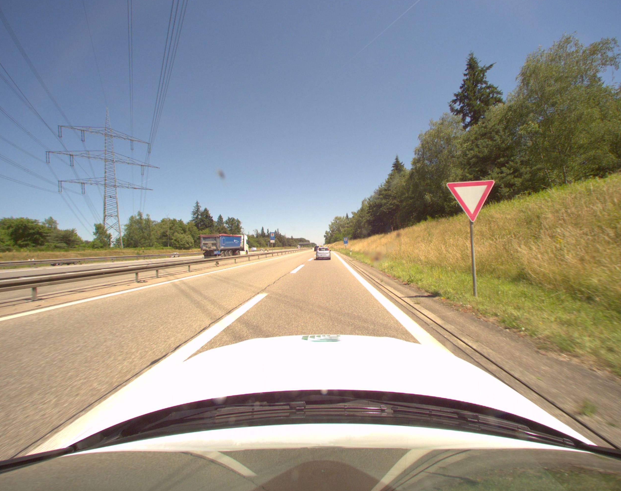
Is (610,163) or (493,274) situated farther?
(610,163)

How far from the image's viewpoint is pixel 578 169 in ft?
63.0

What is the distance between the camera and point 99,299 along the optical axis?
7973 mm

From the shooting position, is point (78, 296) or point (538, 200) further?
point (538, 200)

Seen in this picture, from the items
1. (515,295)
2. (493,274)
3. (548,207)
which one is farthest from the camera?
(548,207)

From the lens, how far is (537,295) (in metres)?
5.35

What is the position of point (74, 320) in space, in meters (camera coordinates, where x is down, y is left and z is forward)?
(1.68, 5.40, 5.65)

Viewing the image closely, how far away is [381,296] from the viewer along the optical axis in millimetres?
7101

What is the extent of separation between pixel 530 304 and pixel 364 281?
223 inches

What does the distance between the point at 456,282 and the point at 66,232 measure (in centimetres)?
9708

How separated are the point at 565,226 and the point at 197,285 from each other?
13678 mm

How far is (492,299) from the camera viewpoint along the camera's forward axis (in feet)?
18.2

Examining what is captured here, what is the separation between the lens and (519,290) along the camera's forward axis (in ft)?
18.7

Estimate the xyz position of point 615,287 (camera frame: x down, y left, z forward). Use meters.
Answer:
(0.77, -5.68, 4.27)

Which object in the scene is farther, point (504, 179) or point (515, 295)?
point (504, 179)

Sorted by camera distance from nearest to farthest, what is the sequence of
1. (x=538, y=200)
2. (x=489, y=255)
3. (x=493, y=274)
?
(x=493, y=274)
(x=489, y=255)
(x=538, y=200)

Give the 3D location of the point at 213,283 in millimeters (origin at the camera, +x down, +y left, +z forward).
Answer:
(1663, 4353, 10882)

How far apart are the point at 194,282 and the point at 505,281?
12030 millimetres

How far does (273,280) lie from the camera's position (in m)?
10.9

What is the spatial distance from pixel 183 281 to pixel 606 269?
1381 cm

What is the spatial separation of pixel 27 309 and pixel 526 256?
13845mm

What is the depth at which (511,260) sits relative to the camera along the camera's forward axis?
23.5 feet

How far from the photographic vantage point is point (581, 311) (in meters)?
4.26
